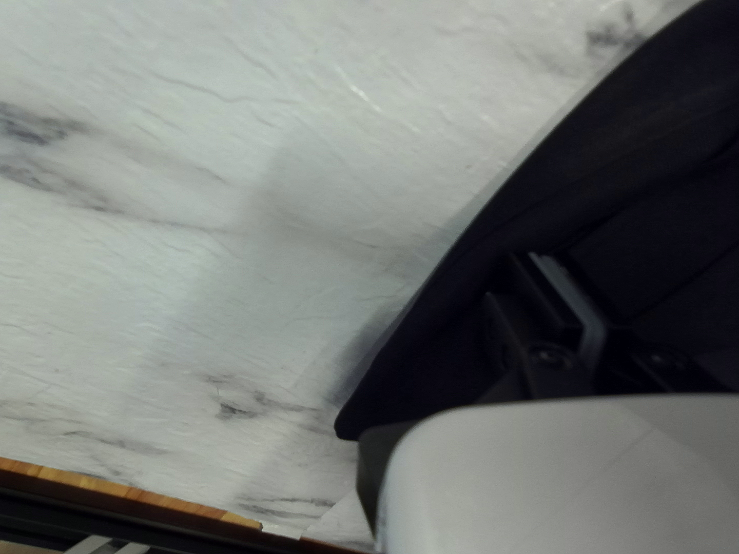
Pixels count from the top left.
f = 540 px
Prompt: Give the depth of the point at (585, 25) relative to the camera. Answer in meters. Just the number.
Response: 0.145

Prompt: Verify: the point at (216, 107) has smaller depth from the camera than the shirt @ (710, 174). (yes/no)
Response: yes

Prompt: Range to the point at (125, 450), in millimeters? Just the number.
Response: 216

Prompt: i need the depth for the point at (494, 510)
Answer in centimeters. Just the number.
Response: 6.8

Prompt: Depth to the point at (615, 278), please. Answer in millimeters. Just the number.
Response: 180

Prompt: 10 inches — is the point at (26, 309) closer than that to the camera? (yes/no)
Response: yes

